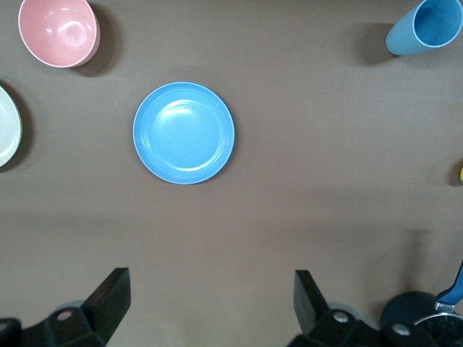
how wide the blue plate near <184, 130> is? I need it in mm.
About 198 mm.
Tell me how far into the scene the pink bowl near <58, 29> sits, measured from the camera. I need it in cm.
That's 52.0 cm.
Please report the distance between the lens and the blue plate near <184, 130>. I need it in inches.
I'd estimate 22.1 in.
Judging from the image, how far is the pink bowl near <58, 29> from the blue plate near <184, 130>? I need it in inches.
My estimate is 11.7 in.
